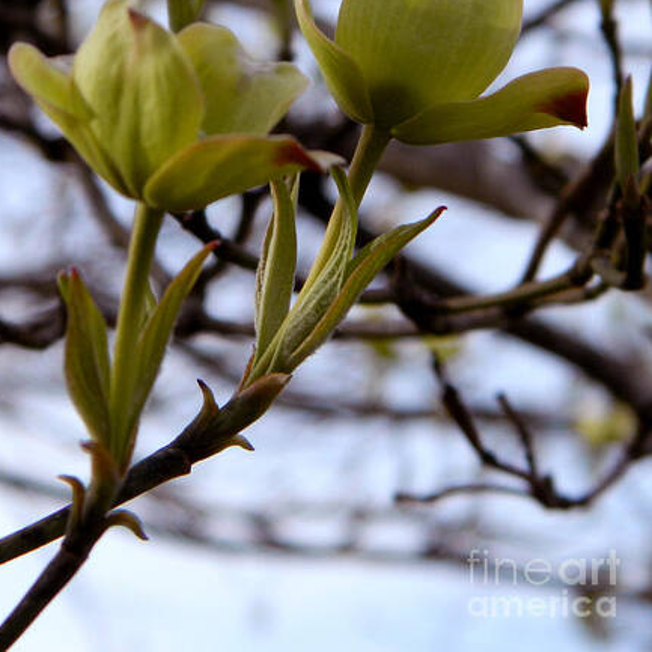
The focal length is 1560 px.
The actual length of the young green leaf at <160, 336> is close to 23 millimetres.
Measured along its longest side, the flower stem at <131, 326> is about 28 millimetres.
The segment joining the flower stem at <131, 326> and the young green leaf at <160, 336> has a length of 3 millimetres.
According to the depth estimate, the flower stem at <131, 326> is 171 millimetres from the camera.
